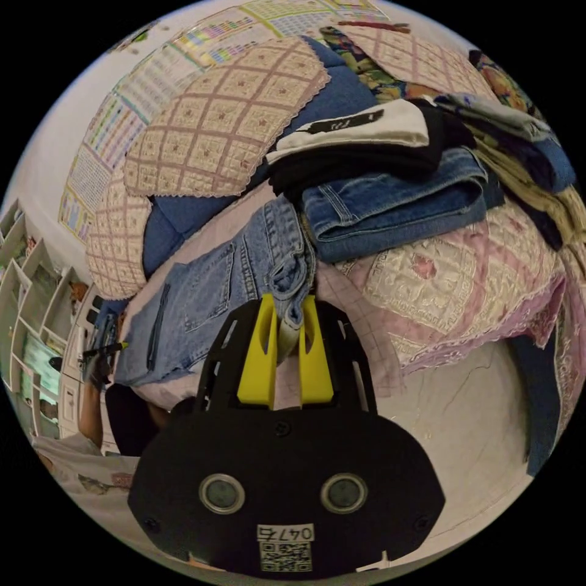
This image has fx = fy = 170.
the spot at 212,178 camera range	66.4 cm
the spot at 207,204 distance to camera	76.5 cm
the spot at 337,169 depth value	23.8 cm
